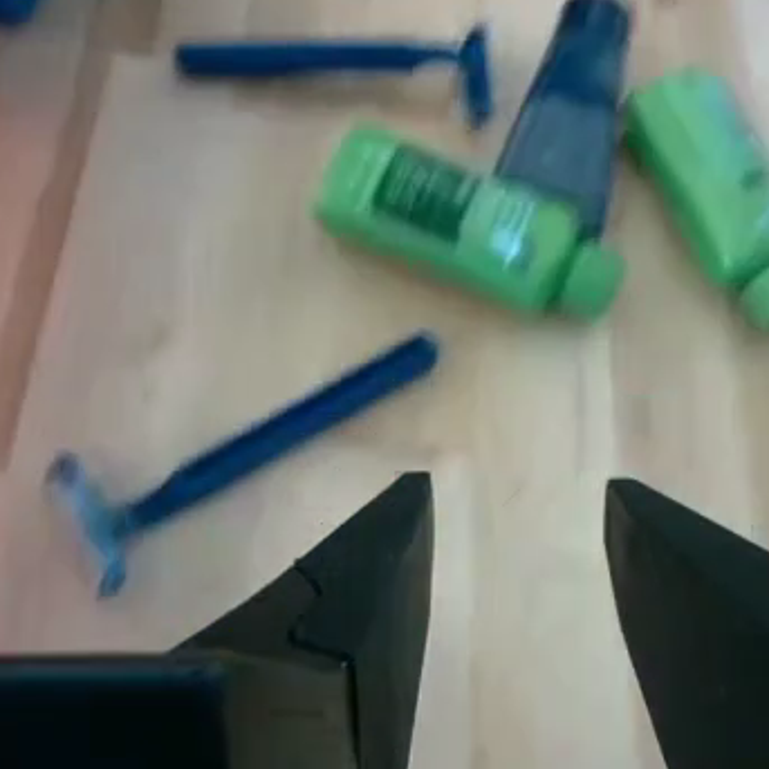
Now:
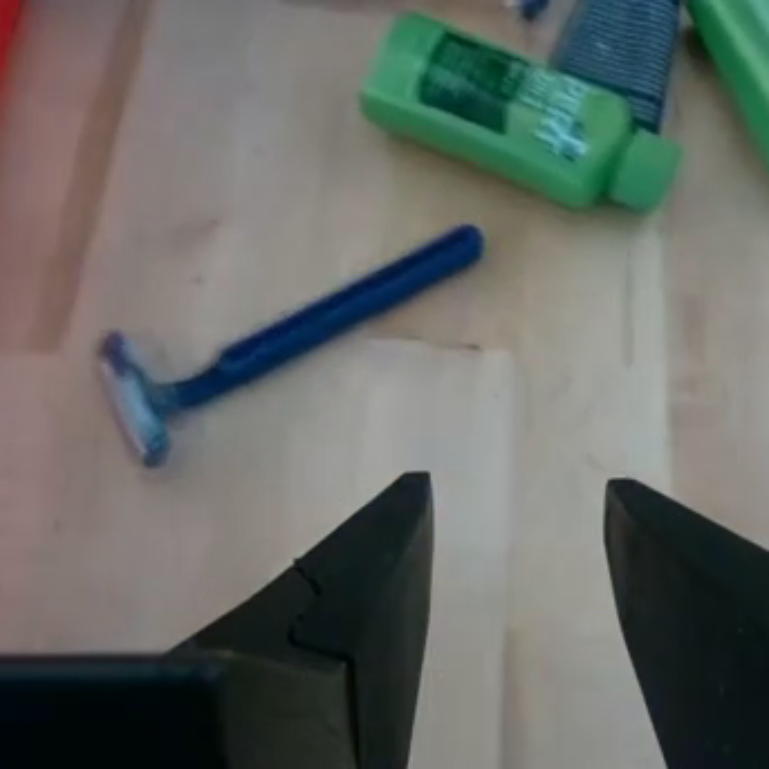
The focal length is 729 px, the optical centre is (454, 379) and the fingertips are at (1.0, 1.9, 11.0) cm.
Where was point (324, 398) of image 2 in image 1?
[280, 511]
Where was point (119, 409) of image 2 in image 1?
[73, 534]
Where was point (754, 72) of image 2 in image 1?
[687, 184]
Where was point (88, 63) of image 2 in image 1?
[35, 164]
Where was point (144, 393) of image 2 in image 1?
[98, 516]
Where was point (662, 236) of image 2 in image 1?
[609, 339]
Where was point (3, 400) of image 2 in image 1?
out of view
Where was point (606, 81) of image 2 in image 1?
[551, 190]
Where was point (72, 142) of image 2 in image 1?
[16, 247]
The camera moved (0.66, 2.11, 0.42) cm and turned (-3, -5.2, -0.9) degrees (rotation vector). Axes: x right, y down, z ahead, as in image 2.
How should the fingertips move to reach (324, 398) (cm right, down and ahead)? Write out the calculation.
Match in image 1: (280, 511)
Lens distortion: small
Without the rotation = (280, 511) rotated by (3, 5.2, 0.9) degrees = (348, 468)
Parallax in y = 468 - 398 = 70 px
Pixels from centre = 468 - 379 = 89 px
Depth = (focal length * move down - pixels from centre * move ahead) / parallax = (729 * 2.11 - 89 * 0.42) / 70 = (1538.19 - 37.38) / 70 = 1500.81 / 70 = 21.4 cm
Right of the camera = (x - centre x) * depth / focal length = (324 - 454) * 21.4 / 729 = -3.8 cm
Down from the camera = (y - centre y) * depth / focal length = (398 - 379) * 21.4 / 729 = 0.6 cm
From the fingertips = (right, down, depth) - fingertips = (-3.8, 0.6, 21.4) - (1.0, 1.9, 11.0) = (-4.8, -1.3, 10.4) cm
Between the fingers? no
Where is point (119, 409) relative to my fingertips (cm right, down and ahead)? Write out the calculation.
Match in image 1: (73, 534)
Lens distortion: small
Without the rotation = (73, 534) rotated by (3, 5.2, 0.9) degrees = (155, 484)
Parallax in y = 484 - 409 = 75 px
Pixels from centre = 484 - 379 = 105 px
Depth = (focal length * move down - pixels from centre * move ahead) / parallax = (729 * 2.11 - 105 * 0.42) / 75 = (1538.19 - 44.1) / 75 = 1494.09 / 75 = 19.9 cm
Right of the camera = (x - centre x) * depth / focal length = (119 - 454) * 19.9 / 729 = -9.1 cm
Down from the camera = (y - centre y) * depth / focal length = (409 - 379) * 19.9 / 729 = 0.8 cm
From the fingertips = (right, down, depth) - fingertips = (-9.1, 0.8, 19.9) - (1.0, 1.9, 11.0) = (-10.1, -1.1, 8.9) cm
Between the fingers? no
